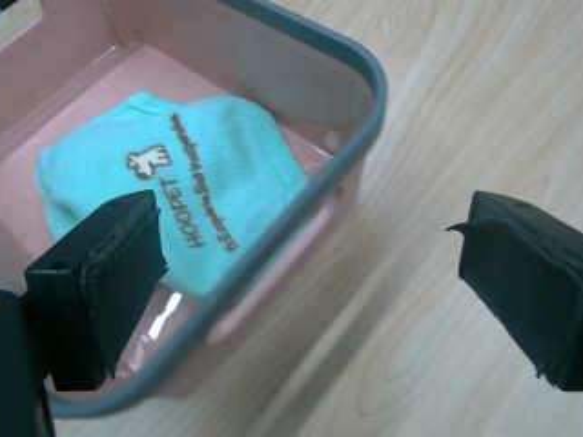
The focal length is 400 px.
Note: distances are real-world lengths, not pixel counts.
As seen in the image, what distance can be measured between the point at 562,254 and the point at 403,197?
173 mm

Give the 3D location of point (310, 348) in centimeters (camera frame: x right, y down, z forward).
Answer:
(1.0, 7.0, 21.2)

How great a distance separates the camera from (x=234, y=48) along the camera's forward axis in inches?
9.64

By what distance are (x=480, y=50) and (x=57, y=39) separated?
309 millimetres

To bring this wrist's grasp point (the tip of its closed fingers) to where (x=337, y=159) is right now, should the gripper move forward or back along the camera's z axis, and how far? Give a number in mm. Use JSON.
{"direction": "forward", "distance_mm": 50}

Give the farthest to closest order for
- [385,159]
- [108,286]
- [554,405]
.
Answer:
1. [385,159]
2. [554,405]
3. [108,286]

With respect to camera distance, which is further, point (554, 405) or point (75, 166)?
point (75, 166)

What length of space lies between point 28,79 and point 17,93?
0.044 ft

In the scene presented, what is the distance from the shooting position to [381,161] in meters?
0.255

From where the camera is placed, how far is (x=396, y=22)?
307 mm

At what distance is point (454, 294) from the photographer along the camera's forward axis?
0.706 ft

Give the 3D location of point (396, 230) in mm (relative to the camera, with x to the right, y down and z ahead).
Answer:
(62, 7, 234)

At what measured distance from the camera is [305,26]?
19.1 cm

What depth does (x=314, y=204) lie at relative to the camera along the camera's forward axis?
6.30 inches

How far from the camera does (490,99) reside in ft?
0.874

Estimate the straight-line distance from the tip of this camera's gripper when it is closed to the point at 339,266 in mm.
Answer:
122

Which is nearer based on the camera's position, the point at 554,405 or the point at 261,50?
the point at 554,405

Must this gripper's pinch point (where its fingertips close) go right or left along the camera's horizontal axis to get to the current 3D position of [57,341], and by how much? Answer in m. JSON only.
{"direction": "left", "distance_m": 0.049}

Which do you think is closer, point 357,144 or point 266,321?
point 357,144

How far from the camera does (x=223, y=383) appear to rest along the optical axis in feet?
0.685

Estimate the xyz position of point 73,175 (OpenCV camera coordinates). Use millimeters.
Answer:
(-124, -24, 222)

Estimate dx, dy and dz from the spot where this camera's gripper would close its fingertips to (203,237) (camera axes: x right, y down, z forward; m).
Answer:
(-0.056, 0.008, 0.103)

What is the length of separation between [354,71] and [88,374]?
0.545ft

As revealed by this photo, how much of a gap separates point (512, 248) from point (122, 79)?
0.311m

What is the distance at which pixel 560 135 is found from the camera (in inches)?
9.81

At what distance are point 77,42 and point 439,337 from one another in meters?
0.325

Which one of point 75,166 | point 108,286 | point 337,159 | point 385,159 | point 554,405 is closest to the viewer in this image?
point 108,286
